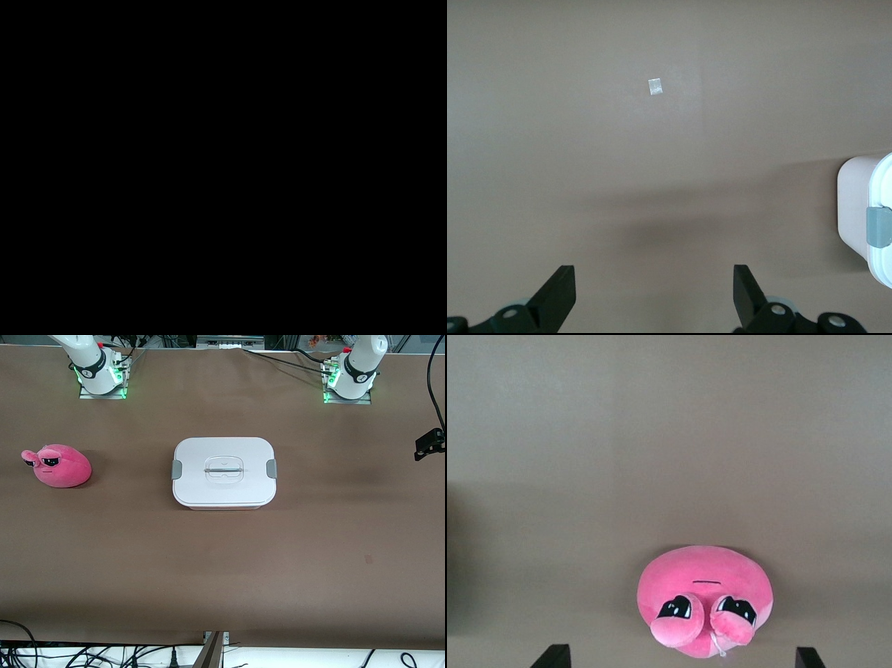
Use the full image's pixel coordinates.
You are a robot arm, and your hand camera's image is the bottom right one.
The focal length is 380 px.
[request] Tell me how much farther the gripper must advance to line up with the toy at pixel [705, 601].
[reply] about 27.2 cm
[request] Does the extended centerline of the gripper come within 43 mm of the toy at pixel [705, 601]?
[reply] no
